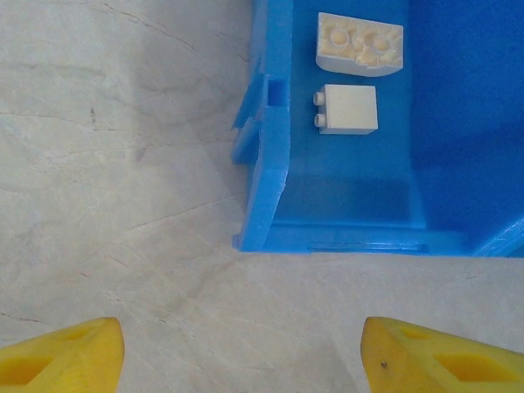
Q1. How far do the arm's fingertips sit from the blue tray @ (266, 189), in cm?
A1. Right now, the blue tray @ (266, 189) is 6.6 cm from the gripper tips.

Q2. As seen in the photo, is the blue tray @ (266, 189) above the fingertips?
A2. Yes.

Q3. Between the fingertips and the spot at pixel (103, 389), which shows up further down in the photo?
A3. In the photo, the spot at pixel (103, 389) appears further down.

